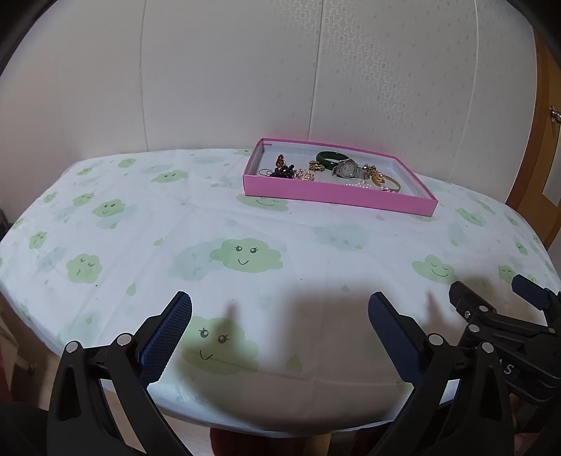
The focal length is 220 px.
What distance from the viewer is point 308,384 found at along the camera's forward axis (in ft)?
0.38

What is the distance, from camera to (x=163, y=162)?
378 millimetres

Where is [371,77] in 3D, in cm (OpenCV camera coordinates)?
(18.3, -31.3, 31.8)

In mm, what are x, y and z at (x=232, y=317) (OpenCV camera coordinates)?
(-36, 62, 153)

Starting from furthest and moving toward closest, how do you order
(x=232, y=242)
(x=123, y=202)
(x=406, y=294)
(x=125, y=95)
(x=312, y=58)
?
(x=125, y=95)
(x=312, y=58)
(x=123, y=202)
(x=232, y=242)
(x=406, y=294)

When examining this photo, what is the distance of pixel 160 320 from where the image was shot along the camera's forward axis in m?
0.07

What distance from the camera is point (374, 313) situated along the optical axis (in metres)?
0.10

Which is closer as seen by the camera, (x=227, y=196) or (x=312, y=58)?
(x=227, y=196)

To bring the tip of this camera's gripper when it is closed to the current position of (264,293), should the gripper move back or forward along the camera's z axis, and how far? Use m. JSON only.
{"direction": "forward", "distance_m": 0.041}

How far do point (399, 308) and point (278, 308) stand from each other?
107 mm

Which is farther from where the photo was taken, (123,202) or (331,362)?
(123,202)

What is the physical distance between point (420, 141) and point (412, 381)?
20.10 inches

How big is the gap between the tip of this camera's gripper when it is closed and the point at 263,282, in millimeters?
52

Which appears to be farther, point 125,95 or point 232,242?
point 125,95

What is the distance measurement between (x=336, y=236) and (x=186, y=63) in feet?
1.47

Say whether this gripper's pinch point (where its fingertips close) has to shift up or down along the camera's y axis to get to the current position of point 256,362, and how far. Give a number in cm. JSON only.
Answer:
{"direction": "down", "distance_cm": 5.1}

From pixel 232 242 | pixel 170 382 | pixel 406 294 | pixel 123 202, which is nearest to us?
pixel 170 382

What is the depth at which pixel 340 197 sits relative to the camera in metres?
0.28

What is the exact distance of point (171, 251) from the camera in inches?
7.83

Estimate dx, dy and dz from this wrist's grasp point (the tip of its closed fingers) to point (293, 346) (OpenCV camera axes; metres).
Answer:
(0.010, 0.044, 0.007)

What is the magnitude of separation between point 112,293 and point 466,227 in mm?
500

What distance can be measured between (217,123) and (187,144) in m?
0.09

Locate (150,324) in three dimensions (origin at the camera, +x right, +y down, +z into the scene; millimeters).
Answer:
(-49, 34, 67)

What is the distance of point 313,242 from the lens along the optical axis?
0.22 metres

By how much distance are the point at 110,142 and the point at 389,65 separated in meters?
0.70

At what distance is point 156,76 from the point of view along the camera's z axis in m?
0.32

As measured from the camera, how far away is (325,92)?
35.4 centimetres
